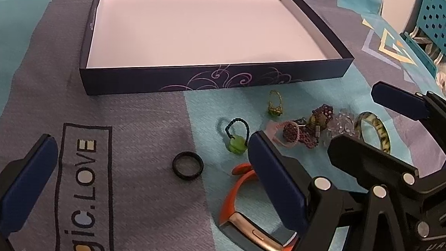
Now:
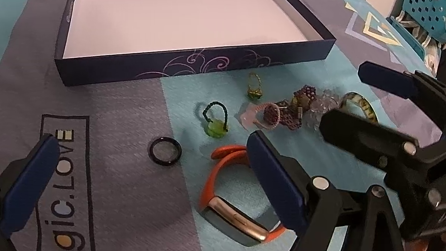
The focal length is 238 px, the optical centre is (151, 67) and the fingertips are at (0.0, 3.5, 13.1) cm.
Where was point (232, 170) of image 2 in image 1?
[252, 186]
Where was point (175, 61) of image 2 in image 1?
[199, 76]
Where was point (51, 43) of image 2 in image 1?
[73, 50]
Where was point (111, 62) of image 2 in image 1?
[136, 74]
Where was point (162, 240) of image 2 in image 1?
out of view
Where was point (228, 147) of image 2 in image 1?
[248, 164]
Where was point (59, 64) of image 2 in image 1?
[83, 74]
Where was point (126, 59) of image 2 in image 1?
[151, 72]
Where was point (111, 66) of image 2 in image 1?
[136, 78]
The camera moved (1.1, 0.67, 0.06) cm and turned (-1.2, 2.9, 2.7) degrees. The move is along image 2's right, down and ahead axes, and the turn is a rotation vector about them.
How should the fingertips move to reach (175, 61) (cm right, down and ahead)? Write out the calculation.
Same point in image 1: (199, 76)
Lens distortion: too large to triangulate
Estimated depth ≈ 19.8 cm
Right of the camera = (x − centre x) × depth ÷ focal length = (175 − 151) × 19.8 ÷ 238 = 2.0 cm
Down from the camera = (y − centre y) × depth ÷ focal length = (61 − 67) × 19.8 ÷ 238 = -0.5 cm
From the fingertips = (right, down, depth) − fingertips = (2.0, -0.5, 19.8) − (0.0, 3.5, 13.1) = (2.0, -4.0, 6.7) cm
Between the fingers? no
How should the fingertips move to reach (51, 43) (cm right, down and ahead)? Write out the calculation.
Same point in image 1: (73, 50)
Lens distortion: small
Corrected for the turn = (73, 50) rotated by (1.2, -2.9, -2.7) degrees = (58, 49)
Disparity in x = 58 − 51 = 7 px, too small to triangulate
Estimated depth ≈ 24.0 cm
Right of the camera ≈ -10.9 cm
Down from the camera ≈ -2.6 cm
From the fingertips = (right, down, depth) − fingertips = (-10.9, -2.6, 24.0) − (0.0, 3.5, 13.1) = (-10.9, -6.1, 10.9) cm
Between the fingers? no
